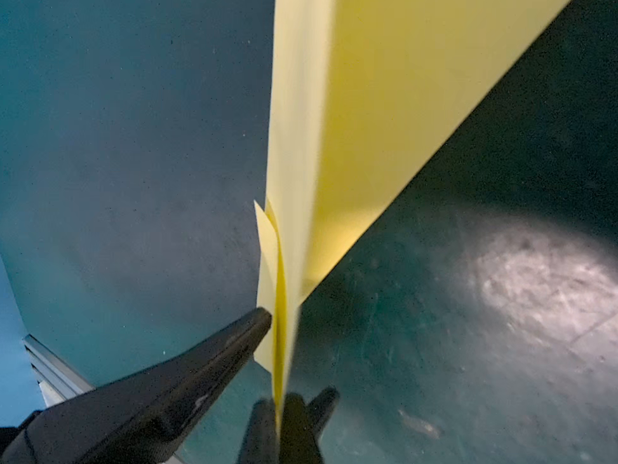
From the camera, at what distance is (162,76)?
0.19 metres

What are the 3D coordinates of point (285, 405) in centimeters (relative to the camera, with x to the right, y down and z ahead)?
(-0.6, 3.4, 9.6)

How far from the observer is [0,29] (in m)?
0.30

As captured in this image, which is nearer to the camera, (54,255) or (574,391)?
(574,391)

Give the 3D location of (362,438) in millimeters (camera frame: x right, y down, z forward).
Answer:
(20, 77, 187)

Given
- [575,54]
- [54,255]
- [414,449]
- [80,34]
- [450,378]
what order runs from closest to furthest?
[575,54], [450,378], [414,449], [80,34], [54,255]

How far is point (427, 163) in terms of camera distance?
0.12 metres

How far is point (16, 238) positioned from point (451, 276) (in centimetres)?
52.2

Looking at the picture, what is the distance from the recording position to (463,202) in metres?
0.12

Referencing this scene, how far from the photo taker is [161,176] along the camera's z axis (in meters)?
0.22

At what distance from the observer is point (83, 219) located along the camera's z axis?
0.32 meters

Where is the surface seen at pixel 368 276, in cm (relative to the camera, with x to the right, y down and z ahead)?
(2.0, 1.3, 15.4)

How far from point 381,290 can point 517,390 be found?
0.149 ft

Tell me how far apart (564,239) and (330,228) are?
0.07m

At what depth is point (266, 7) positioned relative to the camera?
0.454ft

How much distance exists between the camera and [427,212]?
0.430 ft

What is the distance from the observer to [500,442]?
146mm

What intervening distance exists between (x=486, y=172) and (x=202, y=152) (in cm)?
12.2

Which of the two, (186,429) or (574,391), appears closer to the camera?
(574,391)

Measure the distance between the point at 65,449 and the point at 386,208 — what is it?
0.12 metres

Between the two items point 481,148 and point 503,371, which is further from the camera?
point 503,371

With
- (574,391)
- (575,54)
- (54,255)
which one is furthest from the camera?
(54,255)

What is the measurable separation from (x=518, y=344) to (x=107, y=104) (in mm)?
225
